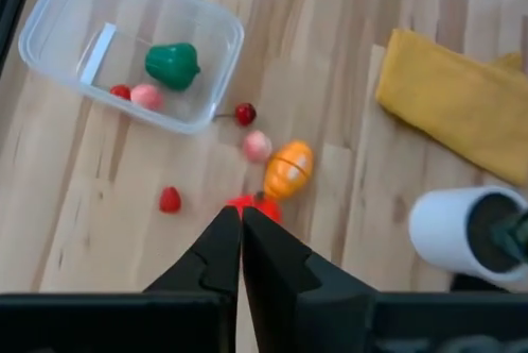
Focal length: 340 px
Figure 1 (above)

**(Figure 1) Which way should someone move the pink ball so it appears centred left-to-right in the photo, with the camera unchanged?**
right

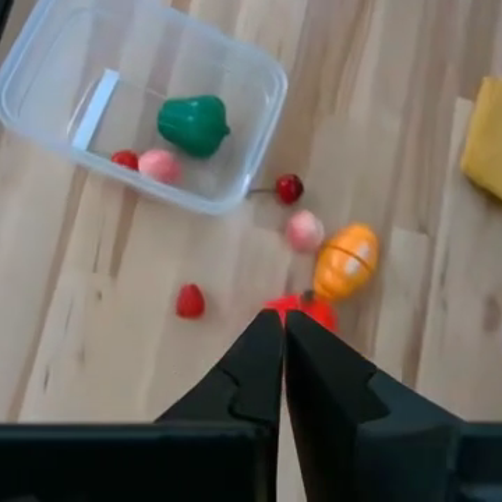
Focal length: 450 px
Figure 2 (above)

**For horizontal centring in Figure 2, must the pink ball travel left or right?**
right

